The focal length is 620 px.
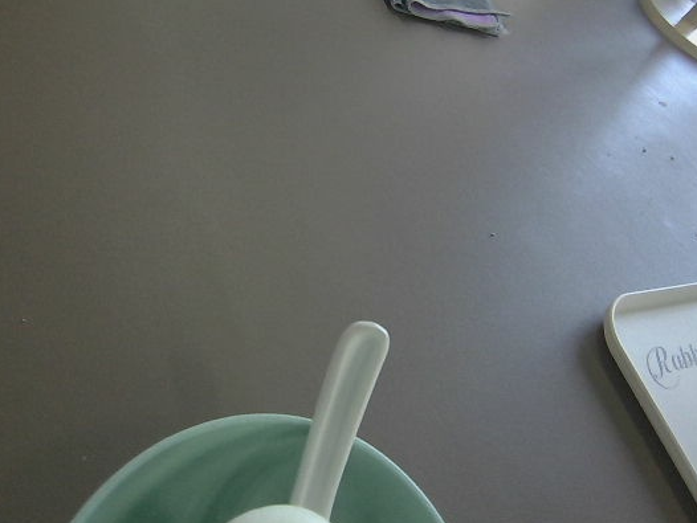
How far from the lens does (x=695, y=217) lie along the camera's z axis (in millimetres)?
518

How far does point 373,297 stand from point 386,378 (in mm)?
46

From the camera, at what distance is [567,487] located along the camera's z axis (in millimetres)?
309

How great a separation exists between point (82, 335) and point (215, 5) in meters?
0.262

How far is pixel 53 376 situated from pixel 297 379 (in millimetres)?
101

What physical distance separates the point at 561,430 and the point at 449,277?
0.102 meters

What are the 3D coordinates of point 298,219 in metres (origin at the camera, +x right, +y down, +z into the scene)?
(-0.027, -0.023, 0.338)

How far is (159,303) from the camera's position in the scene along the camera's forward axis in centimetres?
27.6

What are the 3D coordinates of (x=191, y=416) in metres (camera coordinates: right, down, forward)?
(-0.064, 0.063, 0.253)

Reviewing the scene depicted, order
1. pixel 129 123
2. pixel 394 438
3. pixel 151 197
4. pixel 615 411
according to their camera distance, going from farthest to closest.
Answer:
pixel 615 411 → pixel 129 123 → pixel 151 197 → pixel 394 438

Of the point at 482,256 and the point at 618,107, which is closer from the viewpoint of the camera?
the point at 482,256

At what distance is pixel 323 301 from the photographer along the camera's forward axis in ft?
1.027

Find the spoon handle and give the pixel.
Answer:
[346,404]

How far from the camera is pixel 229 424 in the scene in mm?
204

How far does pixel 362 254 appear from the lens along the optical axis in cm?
34.2

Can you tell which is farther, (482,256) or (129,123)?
(482,256)

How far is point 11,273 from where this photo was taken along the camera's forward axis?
0.256 m

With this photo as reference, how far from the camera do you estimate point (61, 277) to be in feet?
0.868
